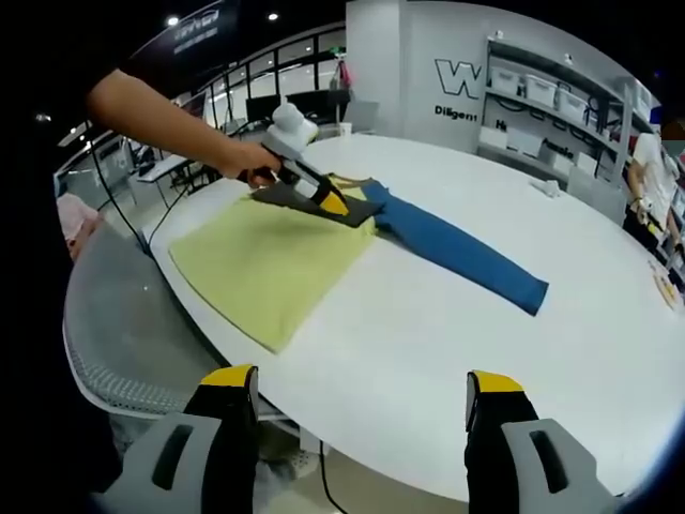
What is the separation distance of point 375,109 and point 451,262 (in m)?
2.350

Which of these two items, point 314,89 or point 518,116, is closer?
point 518,116

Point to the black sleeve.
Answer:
(294,195)

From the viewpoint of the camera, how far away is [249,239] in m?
0.368

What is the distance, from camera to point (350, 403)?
0.180 m

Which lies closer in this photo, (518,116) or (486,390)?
(486,390)

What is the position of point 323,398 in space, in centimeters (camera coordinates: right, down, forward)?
(-2.9, 12.0, 18.2)

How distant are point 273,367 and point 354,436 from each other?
105 mm

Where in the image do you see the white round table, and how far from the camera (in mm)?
(482, 353), 207 mm

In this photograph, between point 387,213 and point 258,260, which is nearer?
point 258,260

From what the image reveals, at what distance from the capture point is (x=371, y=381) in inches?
7.67

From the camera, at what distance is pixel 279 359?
0.694 ft

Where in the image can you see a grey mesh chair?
(107,353)

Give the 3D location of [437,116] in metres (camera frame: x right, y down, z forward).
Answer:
(0.961, -1.779, 2.083)

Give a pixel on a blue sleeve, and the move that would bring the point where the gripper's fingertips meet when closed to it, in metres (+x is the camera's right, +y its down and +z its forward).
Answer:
(460,252), offset (0.156, -0.081, 0.204)

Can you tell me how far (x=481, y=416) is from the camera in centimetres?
6.2

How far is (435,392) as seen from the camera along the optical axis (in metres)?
0.182

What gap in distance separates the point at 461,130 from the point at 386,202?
8.031 feet

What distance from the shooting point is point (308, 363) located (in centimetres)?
21.0

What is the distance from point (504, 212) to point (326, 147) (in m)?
0.764

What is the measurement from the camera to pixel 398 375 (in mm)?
199
